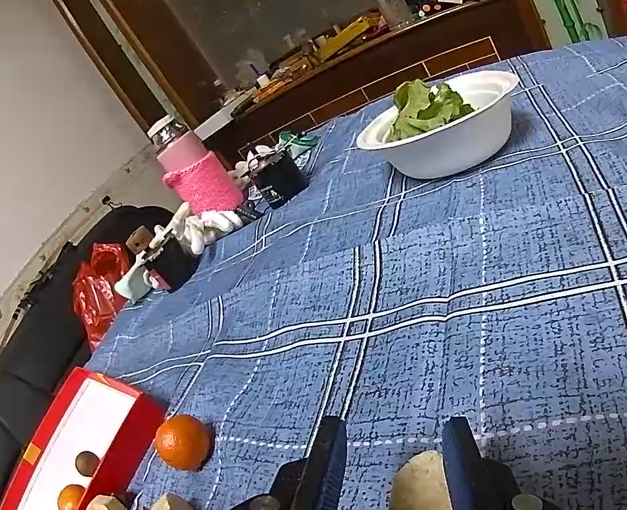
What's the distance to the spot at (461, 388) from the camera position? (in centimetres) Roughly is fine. About 16 centimetres.
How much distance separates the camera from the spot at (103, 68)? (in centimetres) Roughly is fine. About 148 centimetres.
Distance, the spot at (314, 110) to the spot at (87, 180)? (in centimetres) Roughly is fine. About 108 centimetres.
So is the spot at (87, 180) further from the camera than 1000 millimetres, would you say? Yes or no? Yes.
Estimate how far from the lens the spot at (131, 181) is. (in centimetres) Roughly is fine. About 178 centimetres.
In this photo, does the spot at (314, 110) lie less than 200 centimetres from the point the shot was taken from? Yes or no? Yes.
